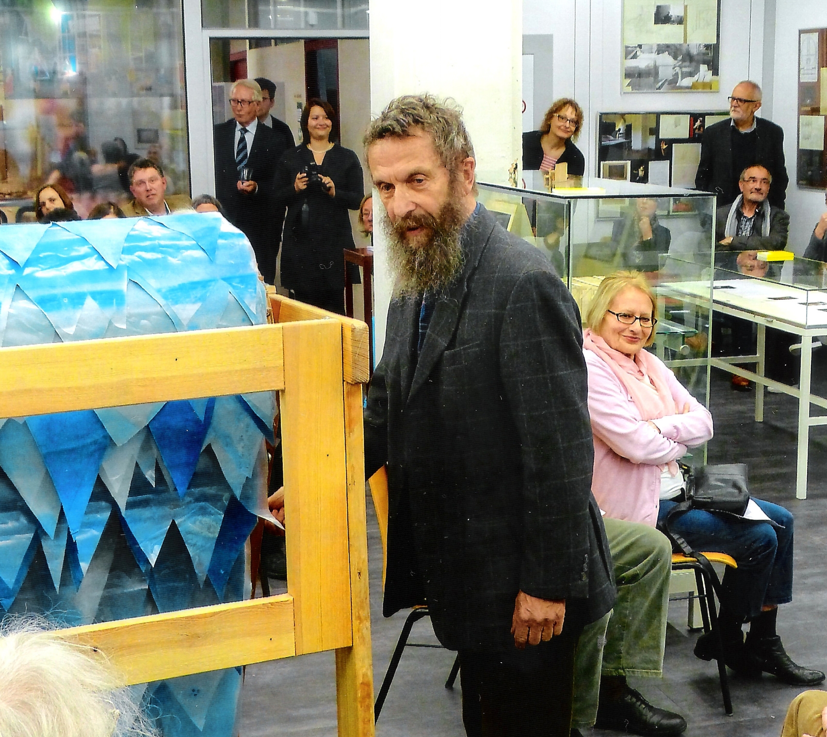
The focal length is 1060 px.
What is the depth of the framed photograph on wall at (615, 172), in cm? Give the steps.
Endpoints: (600, 170), (630, 170)
Actual span: about 22.3 cm
Apparent span = 630 - 600 = 30 px
Depth = focal length * actual span / apparent span = 1060 * 22.3 / 30 = 787.9 cm
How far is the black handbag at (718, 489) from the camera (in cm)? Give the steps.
Endpoints: (686, 489), (748, 489)
Actual span: about 17.0 cm
Apparent span = 748 - 686 = 62 px
Depth = focal length * actual span / apparent span = 1060 * 17.0 / 62 = 290.6 cm
